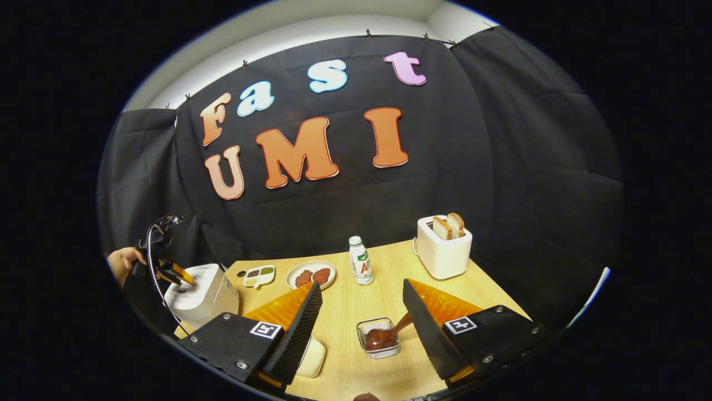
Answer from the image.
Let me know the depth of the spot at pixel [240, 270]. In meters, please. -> around 0.751m
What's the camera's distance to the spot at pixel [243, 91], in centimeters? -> around 64.2cm
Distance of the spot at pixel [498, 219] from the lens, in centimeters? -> around 71.2cm
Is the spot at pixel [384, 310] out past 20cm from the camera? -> yes
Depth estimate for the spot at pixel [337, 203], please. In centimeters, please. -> around 81.1cm
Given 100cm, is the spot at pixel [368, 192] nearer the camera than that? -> yes
